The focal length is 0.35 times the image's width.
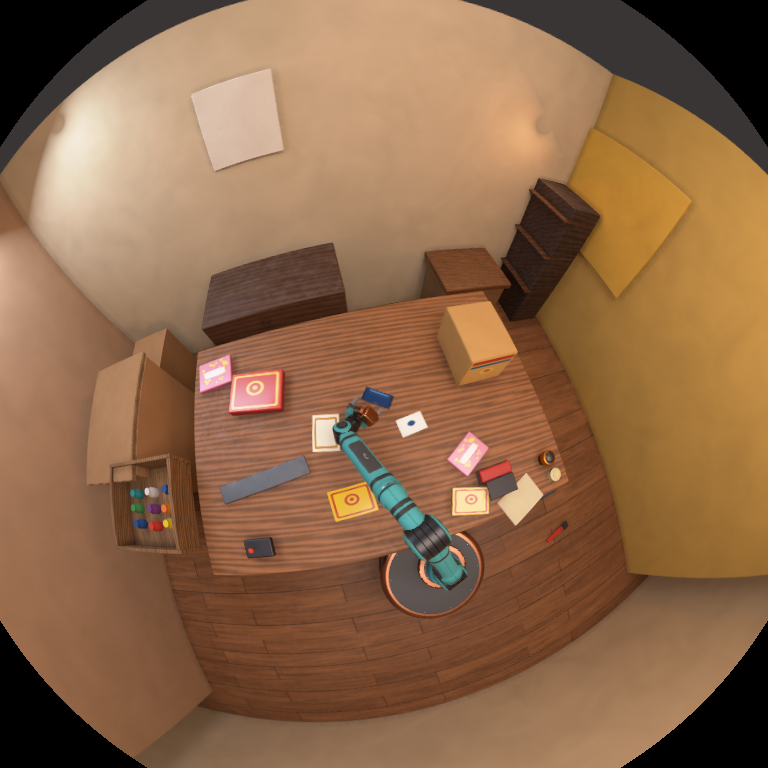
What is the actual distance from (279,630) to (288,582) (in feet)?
1.48

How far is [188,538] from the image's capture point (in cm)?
90.0

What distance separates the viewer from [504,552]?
5.286 feet

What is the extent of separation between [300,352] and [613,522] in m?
2.95

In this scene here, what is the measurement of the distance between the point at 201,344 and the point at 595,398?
3.68 m

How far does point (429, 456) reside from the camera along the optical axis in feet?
3.99

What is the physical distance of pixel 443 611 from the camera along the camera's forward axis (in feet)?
3.63

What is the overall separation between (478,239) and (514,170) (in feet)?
2.28

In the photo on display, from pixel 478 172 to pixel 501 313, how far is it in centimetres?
145.0

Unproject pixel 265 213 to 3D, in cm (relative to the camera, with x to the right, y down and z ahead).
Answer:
(-72.9, -104.9, 133.4)

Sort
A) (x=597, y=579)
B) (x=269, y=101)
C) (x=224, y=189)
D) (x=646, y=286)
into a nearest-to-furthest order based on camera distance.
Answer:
(x=269, y=101) < (x=224, y=189) < (x=646, y=286) < (x=597, y=579)

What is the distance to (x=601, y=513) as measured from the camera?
1682 millimetres

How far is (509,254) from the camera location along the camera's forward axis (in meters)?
2.14

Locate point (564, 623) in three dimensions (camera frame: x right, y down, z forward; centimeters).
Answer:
(152.5, 202.3, 128.0)

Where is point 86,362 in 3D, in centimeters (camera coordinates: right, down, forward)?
(-221.2, -16.0, 113.7)

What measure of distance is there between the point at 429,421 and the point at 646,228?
1.94 meters

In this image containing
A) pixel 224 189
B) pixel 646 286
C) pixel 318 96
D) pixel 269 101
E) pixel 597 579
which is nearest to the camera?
pixel 269 101

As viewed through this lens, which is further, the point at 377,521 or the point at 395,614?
the point at 395,614

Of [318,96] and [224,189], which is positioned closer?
[318,96]

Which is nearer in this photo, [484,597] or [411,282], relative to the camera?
[484,597]

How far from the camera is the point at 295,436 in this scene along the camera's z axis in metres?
1.24

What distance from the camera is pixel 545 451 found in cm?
116.4

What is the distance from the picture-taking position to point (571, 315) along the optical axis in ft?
6.60
